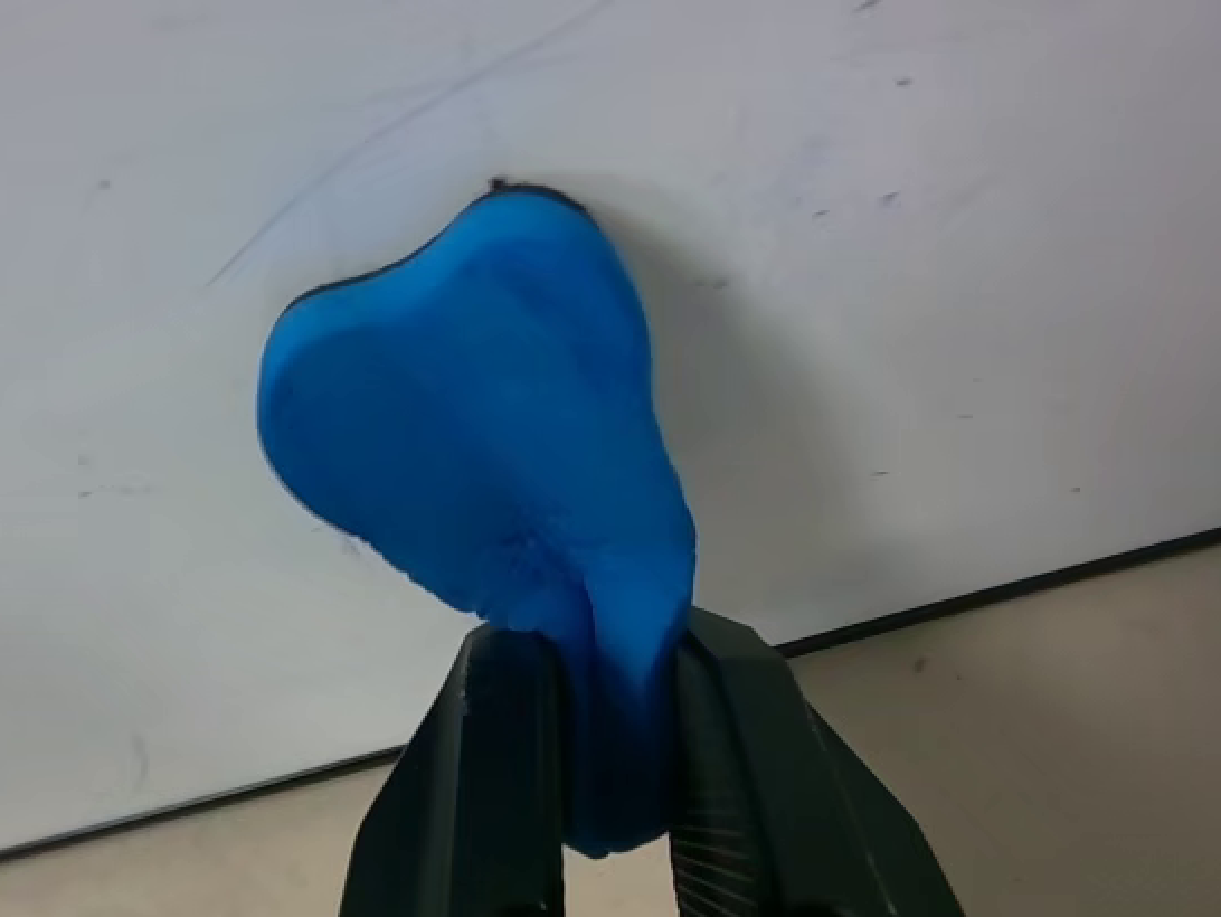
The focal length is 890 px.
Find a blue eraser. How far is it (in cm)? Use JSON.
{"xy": [455, 396], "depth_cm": 7.8}
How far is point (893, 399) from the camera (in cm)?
10.6
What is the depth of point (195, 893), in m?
0.160
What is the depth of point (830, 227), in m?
0.088
